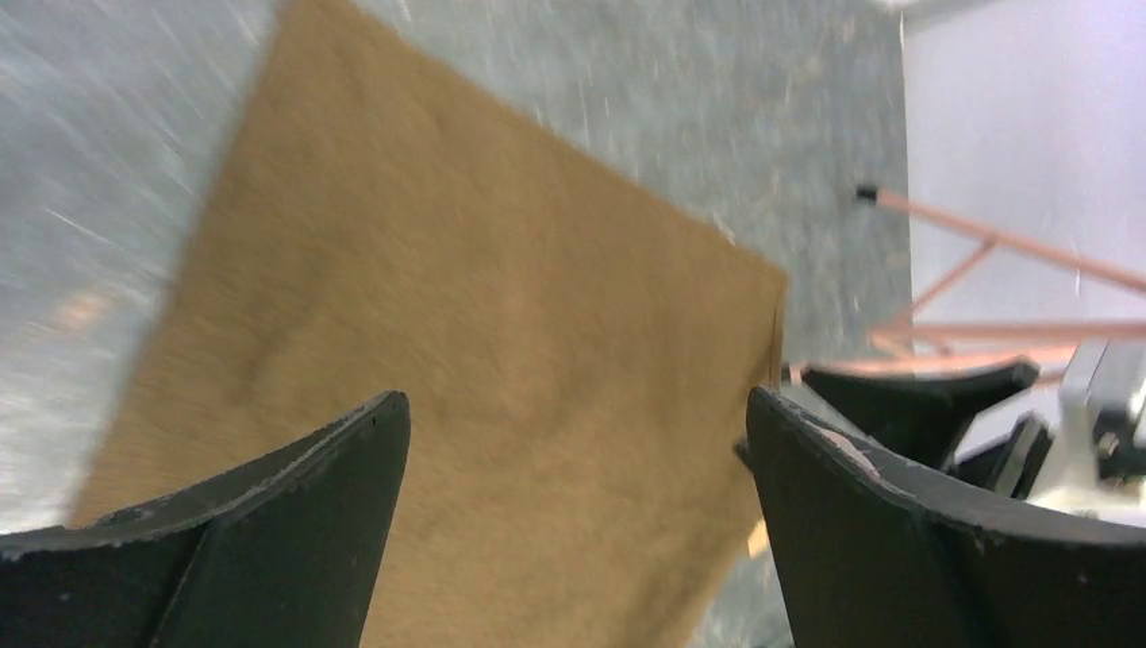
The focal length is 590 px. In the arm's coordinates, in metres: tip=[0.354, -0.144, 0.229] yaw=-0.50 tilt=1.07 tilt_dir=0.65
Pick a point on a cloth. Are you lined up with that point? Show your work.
Cloth: at (431, 259)
Where the gripper would land if lowered vertically: (347, 376)
Gap right in the image ≈ 0.048 m
Gap up in the image ≈ 0.069 m
Image right, in the arm's axes = (cos(yaw), sin(yaw)) = (cos(-0.50), sin(-0.50)) = (0.878, -0.479)
Image up, in the arm's axes = (-sin(yaw), cos(yaw)) = (0.479, 0.878)
Move = gap right * image right + gap up * image up = 0.048 * (0.878, -0.479) + 0.069 * (0.479, 0.878) = (0.075, 0.038) m
Goal = tip + move = (0.354, -0.144) + (0.075, 0.038) = (0.429, -0.106) m
Length of the move = sqrt(0.075^2 + 0.038^2) = 0.084 m
Lined up (within 0.02 m)? 0.084 >= 0.02, so no
